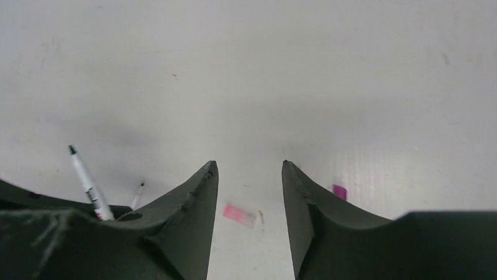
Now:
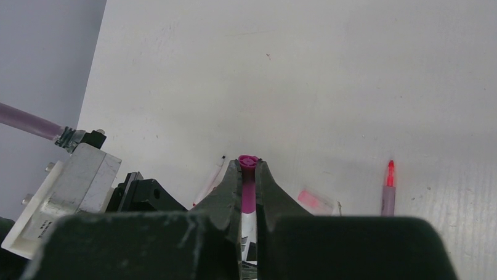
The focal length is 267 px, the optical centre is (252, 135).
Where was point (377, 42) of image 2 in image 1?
[275, 63]
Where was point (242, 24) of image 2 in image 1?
[142, 42]
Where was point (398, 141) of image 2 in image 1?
[302, 150]
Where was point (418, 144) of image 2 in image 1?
[317, 151]
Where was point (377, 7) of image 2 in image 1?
[272, 29]
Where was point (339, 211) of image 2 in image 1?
[261, 220]
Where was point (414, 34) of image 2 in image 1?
[304, 55]
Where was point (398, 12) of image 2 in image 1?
[289, 35]
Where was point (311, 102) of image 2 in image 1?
[223, 121]
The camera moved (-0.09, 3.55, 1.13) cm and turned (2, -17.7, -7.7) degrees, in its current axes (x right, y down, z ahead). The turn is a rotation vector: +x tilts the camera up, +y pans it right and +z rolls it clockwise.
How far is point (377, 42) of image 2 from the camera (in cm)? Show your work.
In image 1: (275, 63)
Lens distortion: small
With the camera's turn undone = (275, 63) rotated by (-2, 17.7, 7.7) degrees = (372, 77)
Shift in y = 77 − 42 = 35 px
Pixels from centre = 77 − 135 = -58 px
Depth = (focal length × move down − pixels from centre × move ahead) ÷ shift = (267 × 3.55 − (-58) × 1.13) ÷ 35 = (947.85 − (-65.54)) ÷ 35 = 1013.39 ÷ 35 = 29.0 cm
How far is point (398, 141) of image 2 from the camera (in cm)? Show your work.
In image 1: (302, 150)
Lens distortion: small
With the camera's turn undone = (302, 150) rotated by (-2, 17.7, 7.7) degrees = (392, 175)
Shift in y = 175 − 141 = 34 px
Pixels from centre = 175 − 135 = 40 px
Depth = (focal length × move down − pixels from centre × move ahead) ÷ shift = (267 × 3.55 − 40 × 1.13) ÷ 34 = (947.85 − 45.2) ÷ 34 = 902.65 ÷ 34 = 26.5 cm
